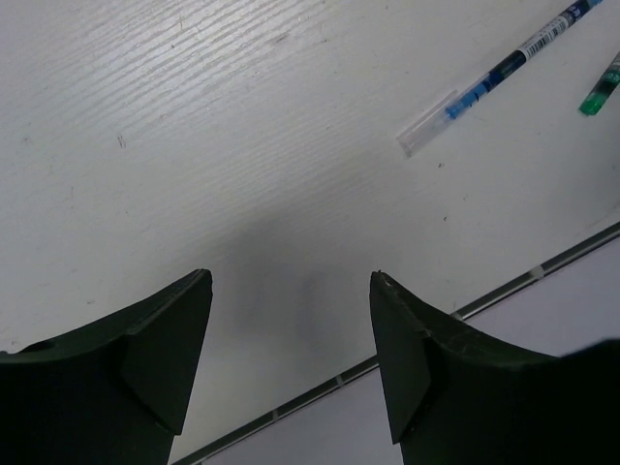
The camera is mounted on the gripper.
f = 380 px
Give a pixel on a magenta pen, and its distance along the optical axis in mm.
Not visible.

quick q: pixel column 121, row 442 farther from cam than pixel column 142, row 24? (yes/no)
No.

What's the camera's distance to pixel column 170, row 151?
Around 212 mm.

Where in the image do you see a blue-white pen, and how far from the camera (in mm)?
column 513, row 66, 217 mm

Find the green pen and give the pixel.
column 601, row 89

